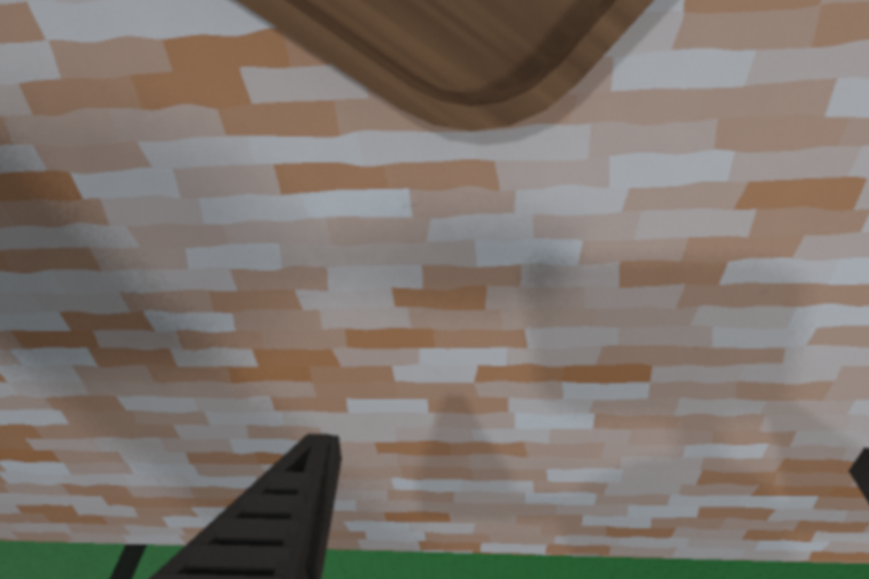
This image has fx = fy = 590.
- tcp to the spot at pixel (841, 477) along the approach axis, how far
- About 3.1 inches
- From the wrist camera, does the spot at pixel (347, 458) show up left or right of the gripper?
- Left
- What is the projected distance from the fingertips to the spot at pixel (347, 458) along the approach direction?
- About 3.4 inches
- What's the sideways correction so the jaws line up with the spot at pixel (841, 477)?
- 5.6 inches to the right
